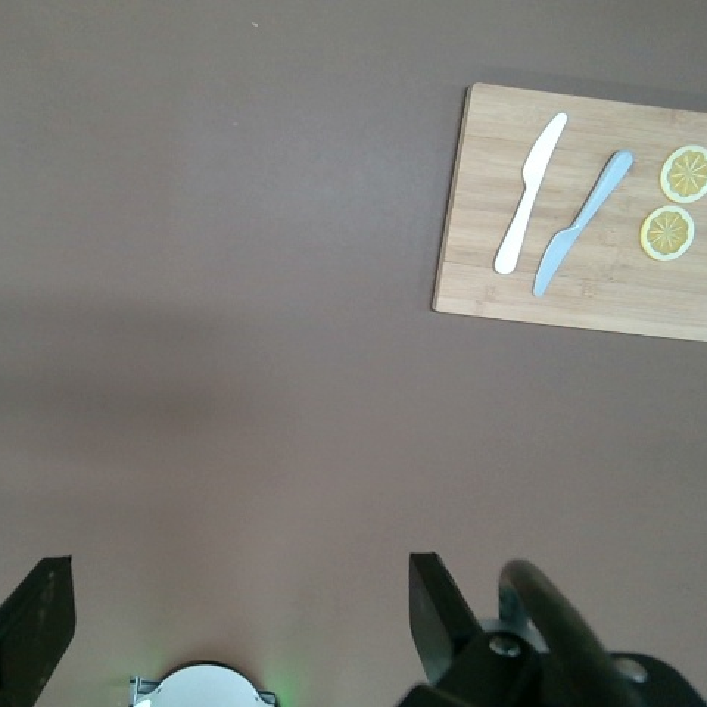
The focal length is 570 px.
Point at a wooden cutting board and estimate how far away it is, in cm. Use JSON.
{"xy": [610, 287], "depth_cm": 63.5}
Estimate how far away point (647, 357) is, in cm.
66.4
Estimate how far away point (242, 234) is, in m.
0.621
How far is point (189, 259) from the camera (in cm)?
62.5
